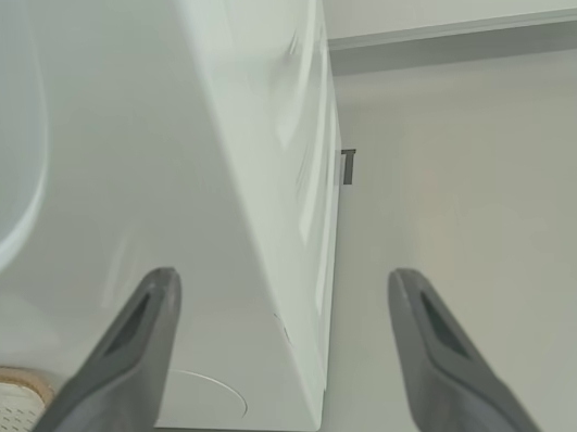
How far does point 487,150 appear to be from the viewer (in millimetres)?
750

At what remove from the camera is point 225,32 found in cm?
24.6

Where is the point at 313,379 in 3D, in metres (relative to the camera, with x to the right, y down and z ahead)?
(0.020, 0.135, 0.432)

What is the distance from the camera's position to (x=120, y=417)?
0.072 m

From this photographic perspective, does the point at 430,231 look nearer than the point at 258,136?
No

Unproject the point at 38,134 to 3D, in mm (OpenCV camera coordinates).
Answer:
(-122, -40, 253)

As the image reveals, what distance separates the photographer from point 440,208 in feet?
2.231

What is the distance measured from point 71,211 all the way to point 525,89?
0.768 m

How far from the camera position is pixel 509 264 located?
598mm

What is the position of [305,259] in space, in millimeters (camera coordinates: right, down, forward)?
(13, 35, 419)

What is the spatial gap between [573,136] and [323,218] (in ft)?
1.393

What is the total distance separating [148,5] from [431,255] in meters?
0.493

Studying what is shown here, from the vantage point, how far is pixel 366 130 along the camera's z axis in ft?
2.724

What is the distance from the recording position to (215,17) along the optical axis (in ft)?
0.759

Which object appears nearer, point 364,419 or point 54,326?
point 54,326

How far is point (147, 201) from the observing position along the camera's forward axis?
27.3 centimetres

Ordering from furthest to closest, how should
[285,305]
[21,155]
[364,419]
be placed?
[364,419]
[285,305]
[21,155]

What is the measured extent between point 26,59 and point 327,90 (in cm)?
43.0

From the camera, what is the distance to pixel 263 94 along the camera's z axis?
31.4 centimetres

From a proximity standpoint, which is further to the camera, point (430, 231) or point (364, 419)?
point (430, 231)

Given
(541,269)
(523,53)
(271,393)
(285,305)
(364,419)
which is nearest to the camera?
(285,305)

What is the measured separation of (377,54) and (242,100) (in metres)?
0.783

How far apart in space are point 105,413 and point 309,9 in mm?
492
